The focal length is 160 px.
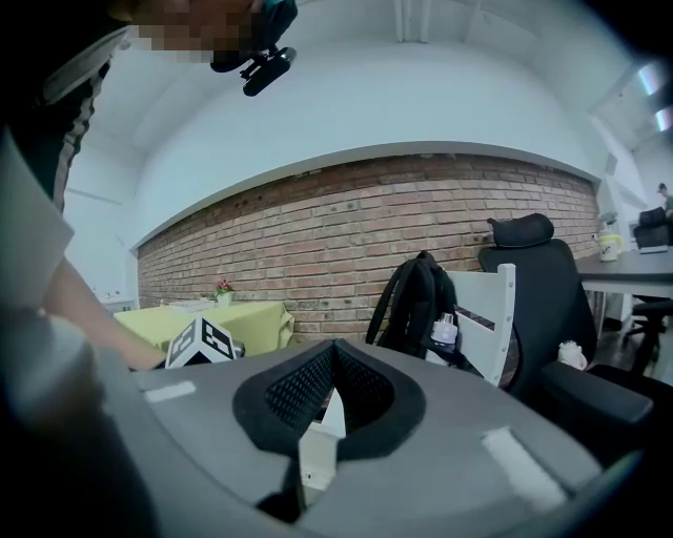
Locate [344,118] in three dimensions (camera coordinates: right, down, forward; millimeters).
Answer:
(35, -744, 645)

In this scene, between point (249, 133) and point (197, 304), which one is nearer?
point (197, 304)

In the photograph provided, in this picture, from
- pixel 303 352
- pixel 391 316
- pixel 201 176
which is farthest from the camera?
pixel 201 176

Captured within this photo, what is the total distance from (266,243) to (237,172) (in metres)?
0.462

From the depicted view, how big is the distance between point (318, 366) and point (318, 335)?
0.745 metres

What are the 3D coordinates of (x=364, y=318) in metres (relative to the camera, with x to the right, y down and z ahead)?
(0.126, 0.261, 0.716)

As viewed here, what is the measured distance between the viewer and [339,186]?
2.532 ft

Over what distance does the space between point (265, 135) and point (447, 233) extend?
1126 millimetres

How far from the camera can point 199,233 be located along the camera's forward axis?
3.247 ft

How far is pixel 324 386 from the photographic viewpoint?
8.9 centimetres

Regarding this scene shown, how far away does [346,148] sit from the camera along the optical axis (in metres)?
0.635

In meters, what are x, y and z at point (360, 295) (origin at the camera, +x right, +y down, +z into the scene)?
(0.105, 0.151, 0.726)

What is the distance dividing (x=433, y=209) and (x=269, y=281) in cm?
91.8

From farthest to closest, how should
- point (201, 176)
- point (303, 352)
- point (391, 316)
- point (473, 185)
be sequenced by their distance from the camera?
point (201, 176) > point (473, 185) > point (391, 316) > point (303, 352)

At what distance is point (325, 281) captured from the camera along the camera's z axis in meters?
0.763

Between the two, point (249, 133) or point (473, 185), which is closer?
point (473, 185)

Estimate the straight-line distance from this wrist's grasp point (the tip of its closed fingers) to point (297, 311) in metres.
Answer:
0.736

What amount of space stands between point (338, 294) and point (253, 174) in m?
0.771

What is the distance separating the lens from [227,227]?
3.021 feet

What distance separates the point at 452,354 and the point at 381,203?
667mm

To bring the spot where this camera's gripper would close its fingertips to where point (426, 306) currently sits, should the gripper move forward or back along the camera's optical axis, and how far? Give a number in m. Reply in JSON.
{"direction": "forward", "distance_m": 0.268}

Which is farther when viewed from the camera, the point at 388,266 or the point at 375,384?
the point at 388,266

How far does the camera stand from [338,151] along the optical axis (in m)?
0.644

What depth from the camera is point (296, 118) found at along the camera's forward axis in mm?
702

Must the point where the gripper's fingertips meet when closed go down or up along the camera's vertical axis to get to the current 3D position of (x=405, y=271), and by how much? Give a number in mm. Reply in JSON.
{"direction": "up", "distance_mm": 28}

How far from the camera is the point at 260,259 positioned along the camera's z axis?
85.0cm

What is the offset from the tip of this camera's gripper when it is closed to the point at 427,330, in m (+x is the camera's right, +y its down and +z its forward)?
(0.238, 0.120, 0.252)
